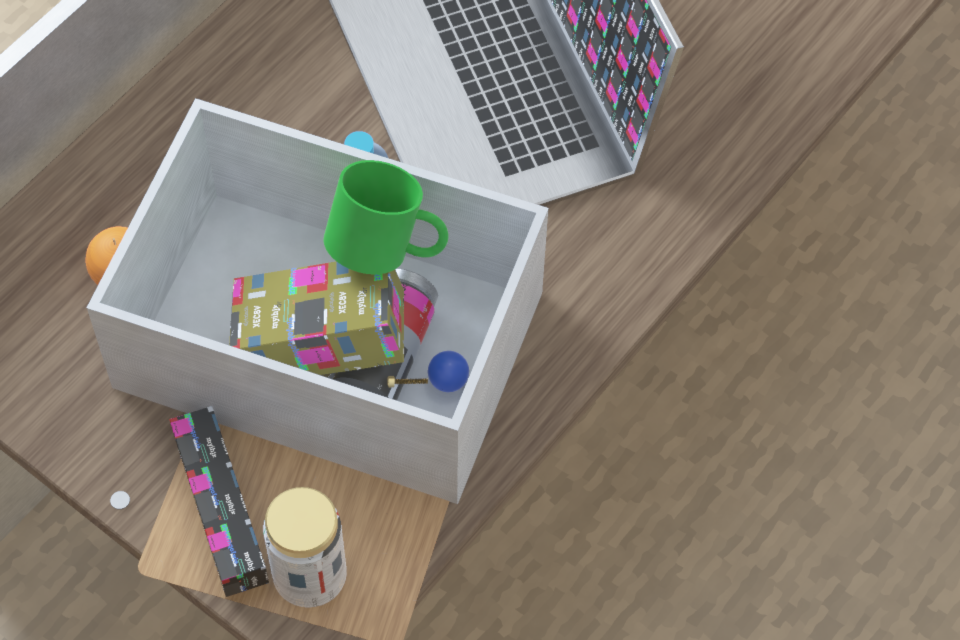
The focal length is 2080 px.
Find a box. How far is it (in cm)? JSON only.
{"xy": [320, 318], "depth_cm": 204.5}
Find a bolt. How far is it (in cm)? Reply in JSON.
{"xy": [405, 381], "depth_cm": 208.1}
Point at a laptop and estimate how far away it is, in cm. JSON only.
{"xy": [516, 87], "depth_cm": 232.1}
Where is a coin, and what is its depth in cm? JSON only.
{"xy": [120, 500], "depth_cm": 208.5}
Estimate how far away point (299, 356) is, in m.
2.056
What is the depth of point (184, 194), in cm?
215.0
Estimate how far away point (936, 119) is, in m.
3.137
